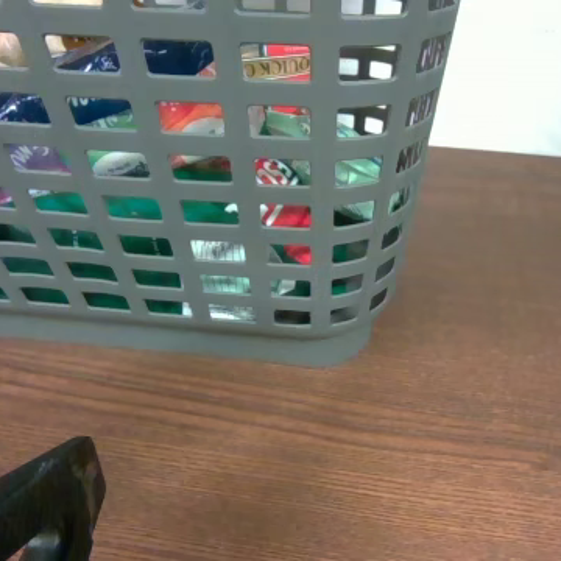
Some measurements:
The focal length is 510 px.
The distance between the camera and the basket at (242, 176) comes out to 22 centimetres.
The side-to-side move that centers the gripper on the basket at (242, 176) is 5 centimetres left.
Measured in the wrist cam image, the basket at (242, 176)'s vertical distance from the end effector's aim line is 2 centimetres up.
